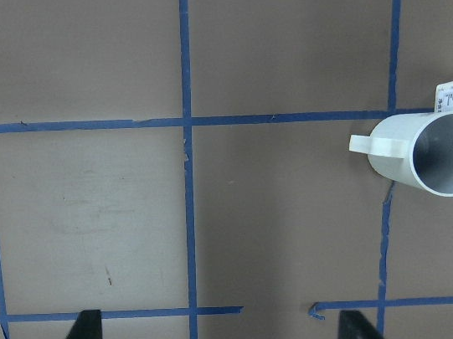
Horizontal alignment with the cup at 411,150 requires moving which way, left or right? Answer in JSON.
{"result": "right"}
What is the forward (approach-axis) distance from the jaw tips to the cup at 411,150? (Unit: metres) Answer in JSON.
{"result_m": 0.211}
